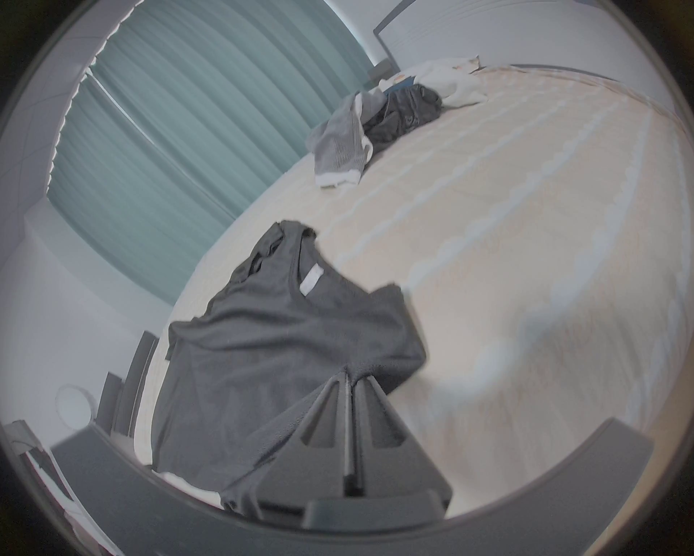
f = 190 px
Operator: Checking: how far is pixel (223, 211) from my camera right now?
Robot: 145.3 cm
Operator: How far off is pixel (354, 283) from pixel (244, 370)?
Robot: 15.5 cm
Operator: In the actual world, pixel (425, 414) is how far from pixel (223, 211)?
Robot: 191.2 cm
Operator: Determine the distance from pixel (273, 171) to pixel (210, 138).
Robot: 59.1 cm
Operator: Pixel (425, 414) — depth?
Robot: 8.1 cm
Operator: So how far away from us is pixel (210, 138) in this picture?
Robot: 103.5 cm
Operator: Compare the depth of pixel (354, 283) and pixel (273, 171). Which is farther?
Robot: Pixel (273, 171)
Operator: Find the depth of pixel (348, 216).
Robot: 24.3 cm
